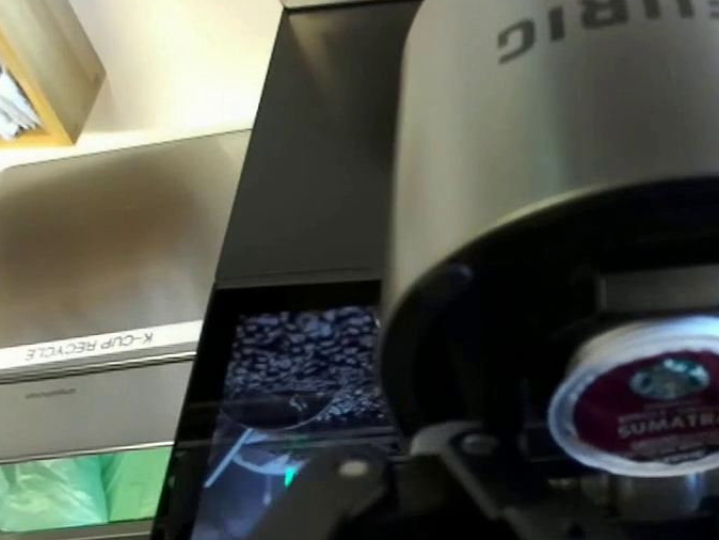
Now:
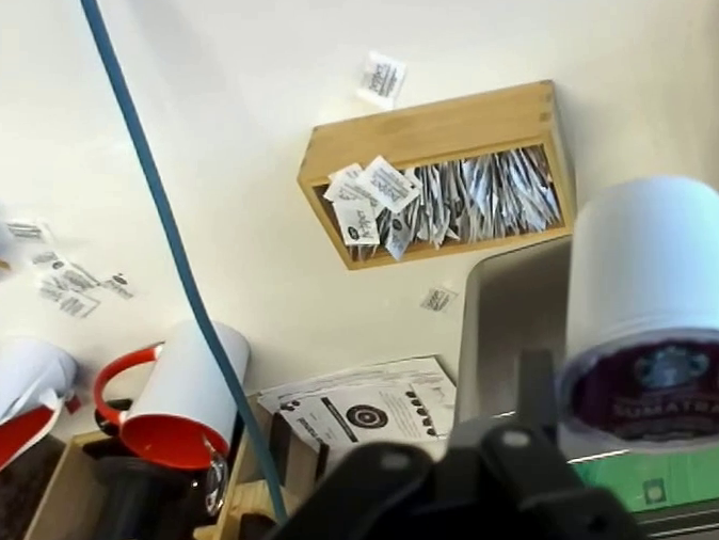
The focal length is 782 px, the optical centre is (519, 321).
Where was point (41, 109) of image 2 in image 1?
out of view
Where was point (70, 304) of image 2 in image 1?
out of view
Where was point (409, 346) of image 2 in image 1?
out of view
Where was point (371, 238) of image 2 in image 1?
out of view
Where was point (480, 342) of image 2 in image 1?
out of view
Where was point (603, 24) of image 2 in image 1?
out of view
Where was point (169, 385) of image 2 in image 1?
out of view
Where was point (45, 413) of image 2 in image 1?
out of view
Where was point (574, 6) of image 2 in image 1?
out of view
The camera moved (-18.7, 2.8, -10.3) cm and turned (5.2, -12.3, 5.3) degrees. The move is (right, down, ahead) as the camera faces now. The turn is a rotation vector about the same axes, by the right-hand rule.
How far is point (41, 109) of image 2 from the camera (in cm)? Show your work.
In image 1: out of view, so can't triangulate
Depth ≈ 55.8 cm
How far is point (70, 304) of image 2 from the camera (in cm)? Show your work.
In image 1: out of view, so can't triangulate
Depth ≈ 71.3 cm
